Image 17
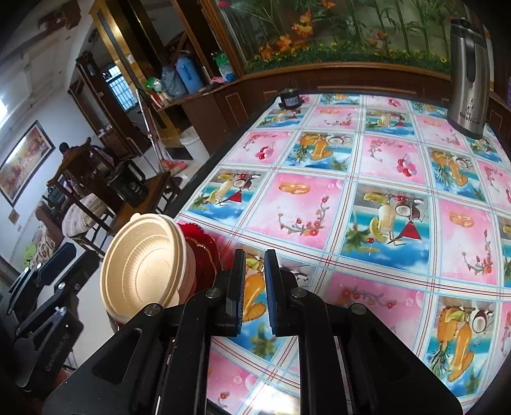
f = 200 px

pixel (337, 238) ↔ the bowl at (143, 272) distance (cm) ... 26.8
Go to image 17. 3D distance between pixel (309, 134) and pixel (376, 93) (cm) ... 31.9
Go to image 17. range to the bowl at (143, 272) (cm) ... 23.9
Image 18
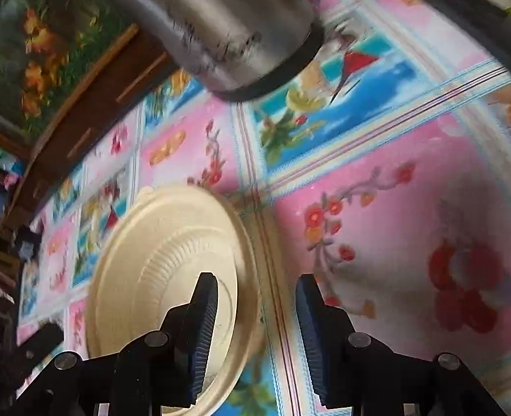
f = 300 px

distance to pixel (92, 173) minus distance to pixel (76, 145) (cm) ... -76.0
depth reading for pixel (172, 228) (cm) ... 20.6
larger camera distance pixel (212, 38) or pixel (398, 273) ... pixel (212, 38)
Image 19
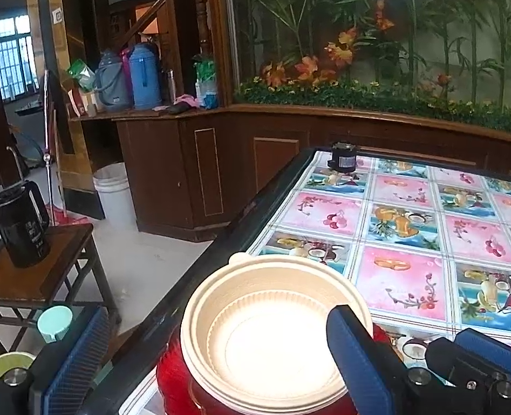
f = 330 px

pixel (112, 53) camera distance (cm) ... 161.2
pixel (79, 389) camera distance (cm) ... 8.1
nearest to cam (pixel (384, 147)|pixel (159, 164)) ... pixel (384, 147)
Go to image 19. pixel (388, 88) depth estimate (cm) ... 134.6
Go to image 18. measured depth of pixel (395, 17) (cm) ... 19.6
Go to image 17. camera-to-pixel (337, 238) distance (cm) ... 23.3
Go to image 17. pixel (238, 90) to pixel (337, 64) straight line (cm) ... 74.7
